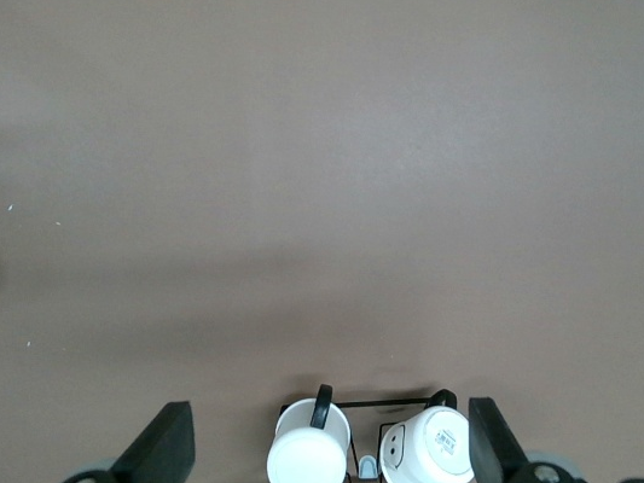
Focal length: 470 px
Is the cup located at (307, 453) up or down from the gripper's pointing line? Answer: down
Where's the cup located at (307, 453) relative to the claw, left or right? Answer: left
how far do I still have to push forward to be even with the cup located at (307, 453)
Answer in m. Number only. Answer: 0.315
